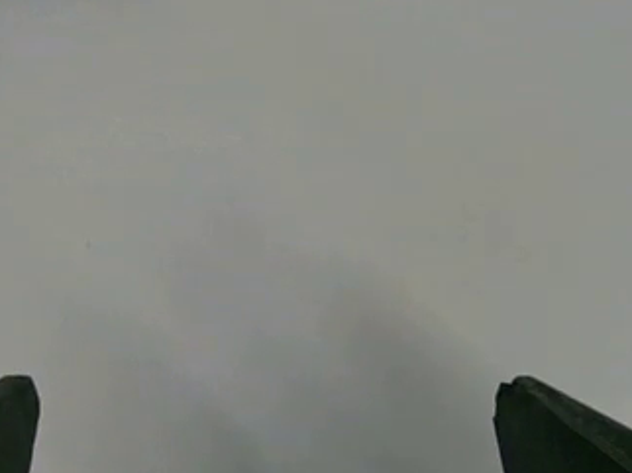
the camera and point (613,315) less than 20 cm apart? no
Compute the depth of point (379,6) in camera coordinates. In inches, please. 14.7 in
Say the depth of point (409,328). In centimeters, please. 31.6 cm
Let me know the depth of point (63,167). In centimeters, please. 38.7 cm
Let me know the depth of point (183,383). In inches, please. 13.1 in
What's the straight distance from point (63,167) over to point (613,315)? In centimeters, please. 26.5 cm
